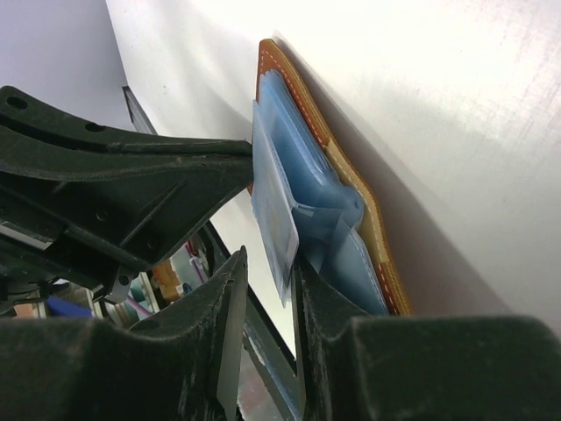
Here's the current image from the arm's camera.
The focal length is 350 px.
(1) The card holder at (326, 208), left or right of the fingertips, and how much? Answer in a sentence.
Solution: Relative to the jaws, the side-to-side position of the card holder at (326, 208) is 0.8 in to the right.
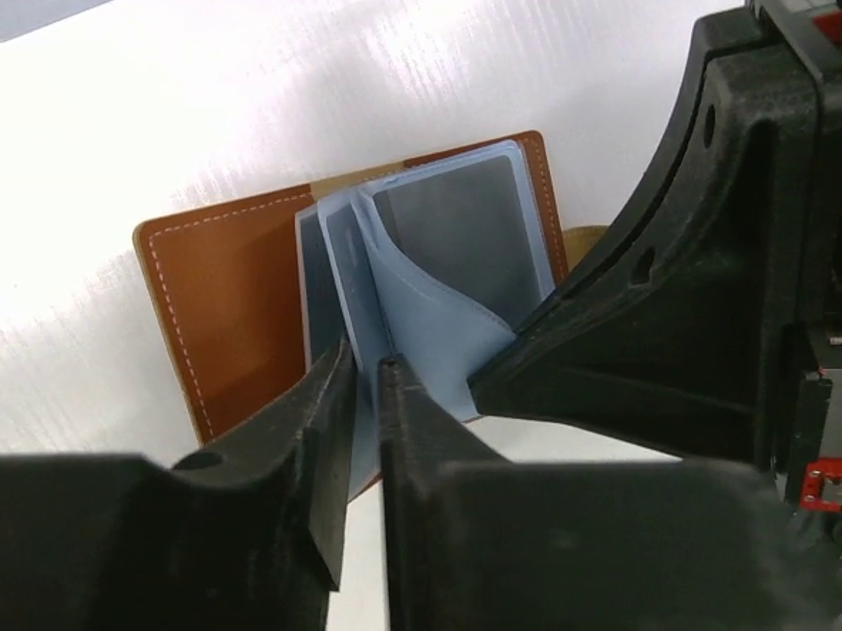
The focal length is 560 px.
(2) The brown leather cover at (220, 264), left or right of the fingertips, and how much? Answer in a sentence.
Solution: Relative to the jaws, the side-to-side position of the brown leather cover at (220, 264) is 1.9 in to the left.
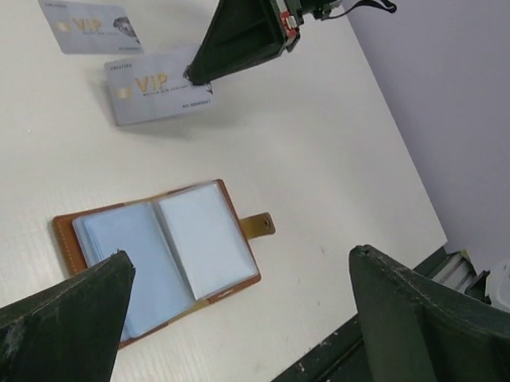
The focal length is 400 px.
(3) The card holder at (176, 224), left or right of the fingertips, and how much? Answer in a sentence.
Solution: Relative to the jaws, the side-to-side position of the card holder at (176, 224) is 2.5 in to the left.
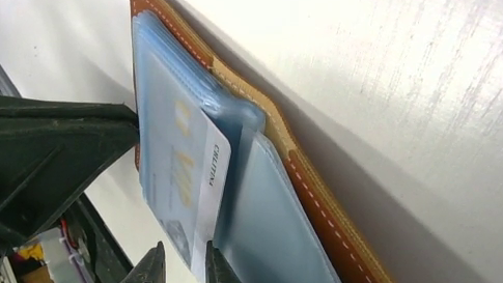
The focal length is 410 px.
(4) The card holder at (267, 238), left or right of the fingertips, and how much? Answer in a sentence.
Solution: Relative to the jaws, the side-to-side position of the card holder at (267, 238) is 1.0 in to the right.
